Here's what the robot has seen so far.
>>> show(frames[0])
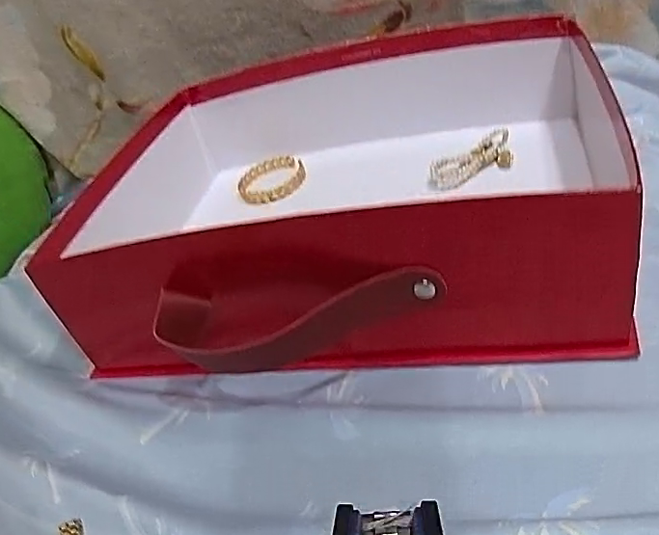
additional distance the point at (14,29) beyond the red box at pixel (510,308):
25.4 centimetres
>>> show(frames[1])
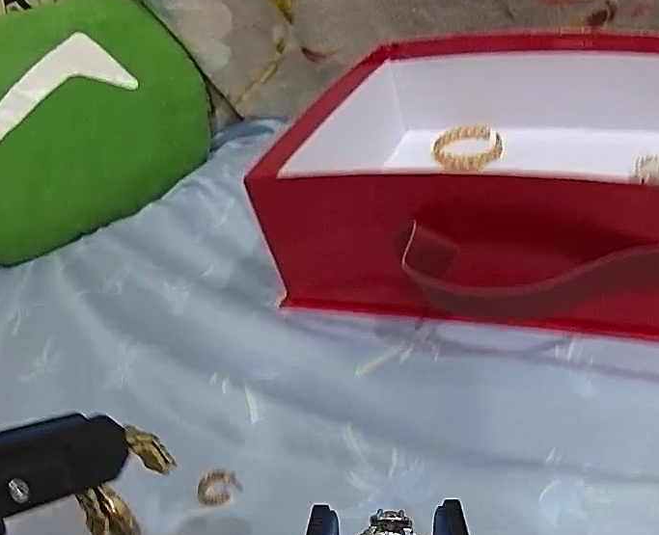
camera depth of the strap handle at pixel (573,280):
25.2 centimetres
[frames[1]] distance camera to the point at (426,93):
50.6 centimetres
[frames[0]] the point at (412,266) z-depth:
25.7 centimetres
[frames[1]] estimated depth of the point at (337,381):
29.7 centimetres
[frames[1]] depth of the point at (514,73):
46.3 centimetres
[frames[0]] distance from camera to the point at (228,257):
27.8 centimetres
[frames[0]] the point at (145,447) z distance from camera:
29.1 centimetres
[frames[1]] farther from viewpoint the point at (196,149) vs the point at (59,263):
the point at (196,149)
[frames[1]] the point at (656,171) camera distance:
38.6 centimetres
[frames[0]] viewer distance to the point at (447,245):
24.6 centimetres
